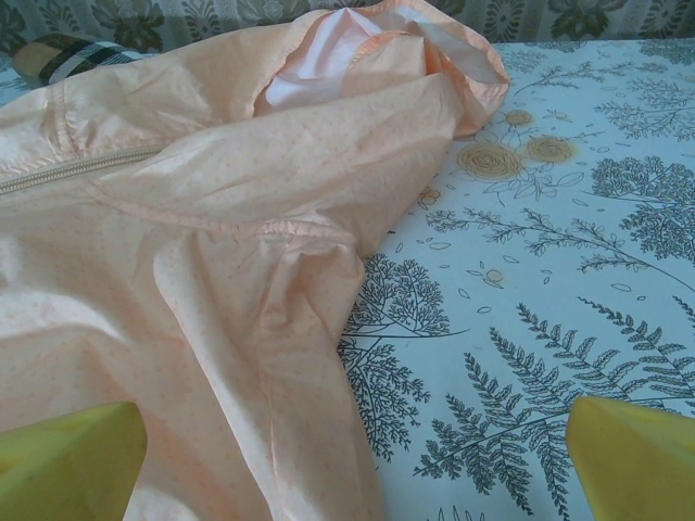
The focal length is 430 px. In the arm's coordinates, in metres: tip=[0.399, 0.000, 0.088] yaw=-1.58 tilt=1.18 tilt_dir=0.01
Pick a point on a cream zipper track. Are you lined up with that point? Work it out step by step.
Cream zipper track: at (49, 174)
Where the gripper would land if it went straight down: (363, 479)
Offset right in the picture ≈ -0.157 m
Offset up in the picture ≈ 0.145 m
Picture right, in the arm's axes = (cos(yaw), sin(yaw)) = (cos(-1.58), sin(-1.58)) = (-0.009, -1.000)
Picture up, in the arm's axes = (-sin(yaw), cos(yaw)) = (1.000, -0.009)
Move = offset right · picture right + offset up · picture up = -0.157 · (-0.009, -1.000) + 0.145 · (1.000, -0.009) = (0.146, 0.156) m
New position = tip + move = (0.399, 0.000) + (0.146, 0.156) = (0.545, 0.156) m
Distance to move = √(0.146² + 0.156²) = 0.214 m
Lined up (within 0.02 m)? 0.214 ≥ 0.02, so no
